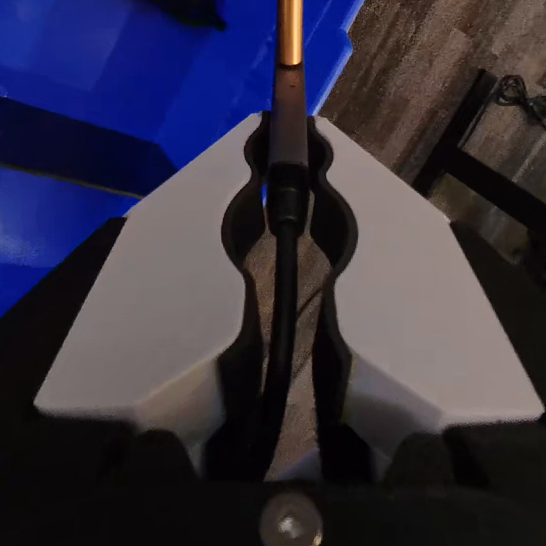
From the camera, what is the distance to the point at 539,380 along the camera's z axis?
7.1cm

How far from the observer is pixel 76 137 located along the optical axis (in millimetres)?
260

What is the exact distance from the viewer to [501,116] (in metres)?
1.645

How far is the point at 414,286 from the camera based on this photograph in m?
0.082

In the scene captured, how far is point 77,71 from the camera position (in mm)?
264

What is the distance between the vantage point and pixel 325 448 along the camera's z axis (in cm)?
31.9

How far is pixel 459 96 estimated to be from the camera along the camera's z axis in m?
1.486

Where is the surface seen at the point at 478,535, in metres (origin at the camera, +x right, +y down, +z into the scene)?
(0.020, 0.024, 0.054)

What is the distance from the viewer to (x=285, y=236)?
10.6 cm

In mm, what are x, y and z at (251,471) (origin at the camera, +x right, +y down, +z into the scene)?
(-3, 32, 97)

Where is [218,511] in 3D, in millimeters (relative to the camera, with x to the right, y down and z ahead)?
(-5, 22, 56)

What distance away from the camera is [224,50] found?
10.61 inches
